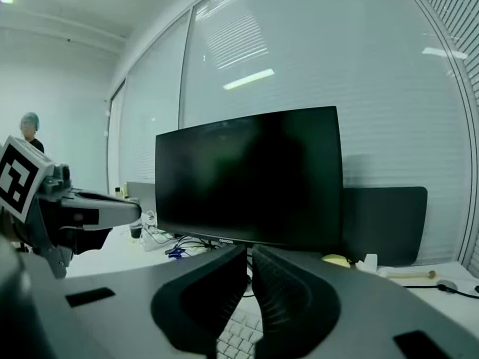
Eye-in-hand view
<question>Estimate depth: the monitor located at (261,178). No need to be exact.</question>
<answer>roughly 36 cm</answer>
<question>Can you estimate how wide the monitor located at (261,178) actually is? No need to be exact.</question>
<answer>roughly 33 cm</answer>
